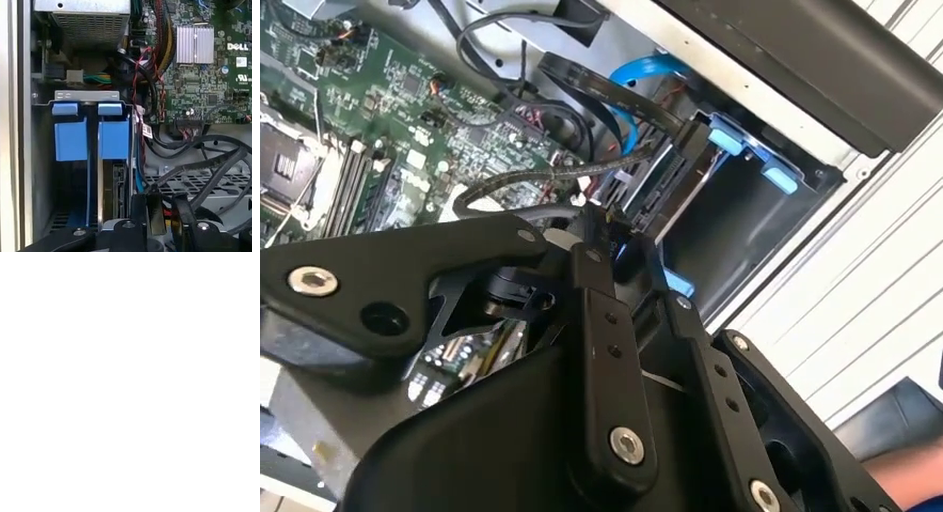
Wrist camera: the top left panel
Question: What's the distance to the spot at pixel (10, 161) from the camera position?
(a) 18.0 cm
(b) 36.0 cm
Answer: (b)

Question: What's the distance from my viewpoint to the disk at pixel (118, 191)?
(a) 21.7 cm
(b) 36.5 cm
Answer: (a)

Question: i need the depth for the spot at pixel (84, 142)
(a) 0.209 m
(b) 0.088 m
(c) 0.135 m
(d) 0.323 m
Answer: (a)

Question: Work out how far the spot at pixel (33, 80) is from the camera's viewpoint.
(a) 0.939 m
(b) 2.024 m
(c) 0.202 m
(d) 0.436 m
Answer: (c)

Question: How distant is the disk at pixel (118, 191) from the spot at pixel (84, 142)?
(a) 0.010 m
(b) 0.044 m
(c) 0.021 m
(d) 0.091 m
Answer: (b)

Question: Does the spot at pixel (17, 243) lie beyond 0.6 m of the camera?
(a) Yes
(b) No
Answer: (b)

